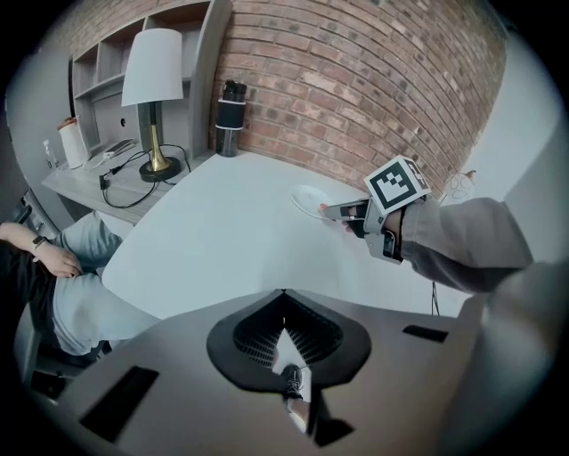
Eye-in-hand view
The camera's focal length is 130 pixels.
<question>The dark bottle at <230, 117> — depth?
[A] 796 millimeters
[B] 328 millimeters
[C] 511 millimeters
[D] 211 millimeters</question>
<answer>B</answer>
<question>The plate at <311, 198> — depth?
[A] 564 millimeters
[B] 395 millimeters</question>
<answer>B</answer>
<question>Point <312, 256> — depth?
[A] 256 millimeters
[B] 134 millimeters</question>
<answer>A</answer>
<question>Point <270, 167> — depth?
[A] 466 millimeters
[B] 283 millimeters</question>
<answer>A</answer>
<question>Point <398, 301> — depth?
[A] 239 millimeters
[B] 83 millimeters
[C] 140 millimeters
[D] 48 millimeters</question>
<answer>A</answer>
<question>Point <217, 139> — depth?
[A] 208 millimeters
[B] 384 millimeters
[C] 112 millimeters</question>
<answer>B</answer>
